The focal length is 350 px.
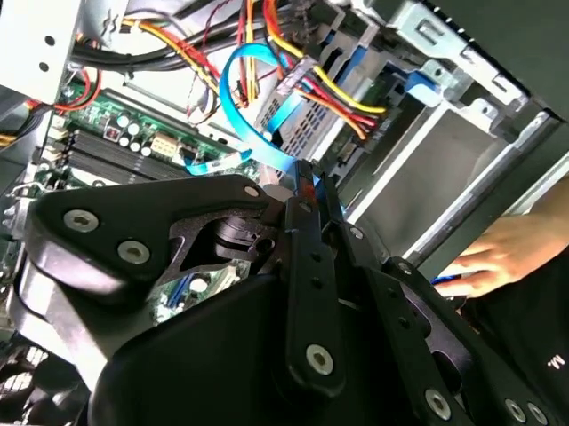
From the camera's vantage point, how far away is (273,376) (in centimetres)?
6.5

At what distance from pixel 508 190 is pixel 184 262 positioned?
0.173 m

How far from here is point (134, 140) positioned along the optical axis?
289mm

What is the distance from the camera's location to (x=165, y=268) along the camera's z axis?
7.2 cm

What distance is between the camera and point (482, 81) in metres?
0.154

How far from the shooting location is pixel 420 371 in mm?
72

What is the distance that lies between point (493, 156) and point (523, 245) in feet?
1.012

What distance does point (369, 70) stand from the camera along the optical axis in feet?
0.571

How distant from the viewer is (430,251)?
20.6 centimetres

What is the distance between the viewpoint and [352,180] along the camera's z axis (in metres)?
0.189

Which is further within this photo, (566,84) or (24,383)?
(24,383)

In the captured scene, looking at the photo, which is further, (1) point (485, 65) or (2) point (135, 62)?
(2) point (135, 62)

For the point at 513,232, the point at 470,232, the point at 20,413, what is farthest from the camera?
the point at 513,232

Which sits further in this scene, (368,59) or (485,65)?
(368,59)

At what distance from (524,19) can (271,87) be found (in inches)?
7.60

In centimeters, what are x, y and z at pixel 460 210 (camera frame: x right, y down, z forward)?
(9.9, 0.0, 19.6)

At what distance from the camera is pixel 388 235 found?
261 millimetres

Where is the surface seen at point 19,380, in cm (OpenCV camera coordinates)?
(-22.7, 14.6, 29.9)

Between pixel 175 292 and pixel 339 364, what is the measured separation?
1.185 ft

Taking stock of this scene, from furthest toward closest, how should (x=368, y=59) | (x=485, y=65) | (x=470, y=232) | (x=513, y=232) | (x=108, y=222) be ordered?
1. (x=513, y=232)
2. (x=470, y=232)
3. (x=368, y=59)
4. (x=485, y=65)
5. (x=108, y=222)

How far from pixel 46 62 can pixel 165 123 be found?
0.172 metres

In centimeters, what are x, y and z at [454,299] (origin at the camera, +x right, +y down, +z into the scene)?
(22.3, 11.5, 45.4)

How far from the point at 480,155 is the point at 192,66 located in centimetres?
17.9
